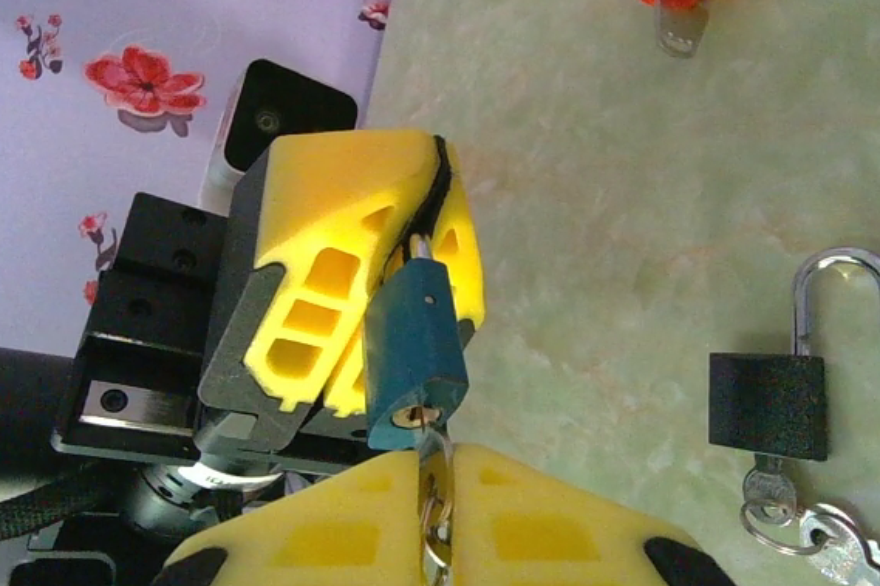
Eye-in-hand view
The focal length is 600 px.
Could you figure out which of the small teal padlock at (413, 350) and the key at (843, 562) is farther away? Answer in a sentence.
Given the small teal padlock at (413, 350) and the key at (843, 562), the farther one from the lens is the key.
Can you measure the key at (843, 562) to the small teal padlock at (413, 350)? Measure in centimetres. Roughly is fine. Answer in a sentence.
The key at (843, 562) and the small teal padlock at (413, 350) are 14 cm apart.
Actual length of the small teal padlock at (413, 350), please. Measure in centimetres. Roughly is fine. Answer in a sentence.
The longest visible dimension of the small teal padlock at (413, 350) is 3 cm.
